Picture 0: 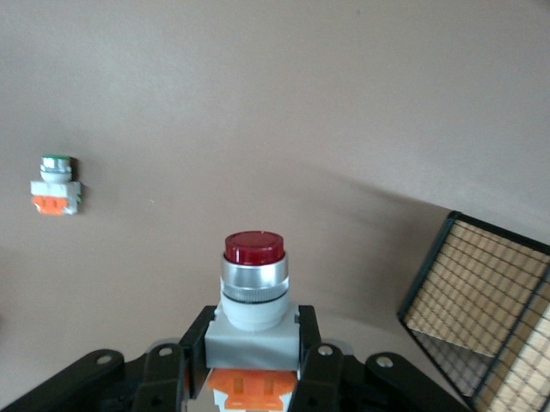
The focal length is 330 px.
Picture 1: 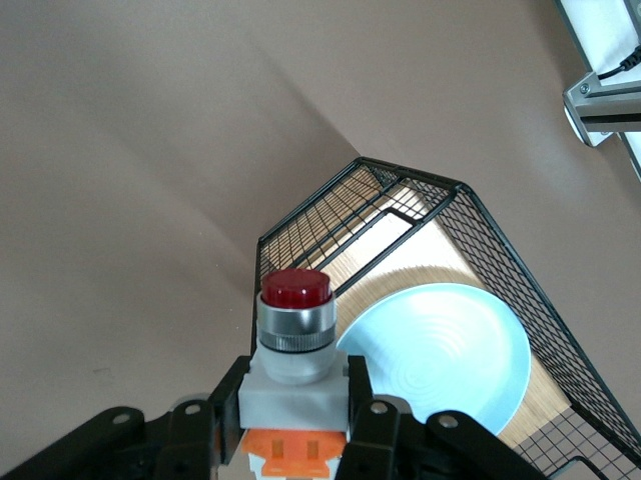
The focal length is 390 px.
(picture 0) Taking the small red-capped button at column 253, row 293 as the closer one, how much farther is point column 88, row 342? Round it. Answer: approx. 29 cm
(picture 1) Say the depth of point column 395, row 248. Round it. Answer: approx. 22 cm
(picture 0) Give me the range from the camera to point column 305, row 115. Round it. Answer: approx. 38 cm
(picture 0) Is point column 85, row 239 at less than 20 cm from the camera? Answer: nope
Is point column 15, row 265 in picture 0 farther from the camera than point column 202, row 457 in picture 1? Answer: yep
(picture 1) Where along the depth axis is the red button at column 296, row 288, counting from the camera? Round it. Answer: approx. 13 cm
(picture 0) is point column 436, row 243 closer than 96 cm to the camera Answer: yep
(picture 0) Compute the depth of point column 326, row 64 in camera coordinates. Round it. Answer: approx. 37 cm
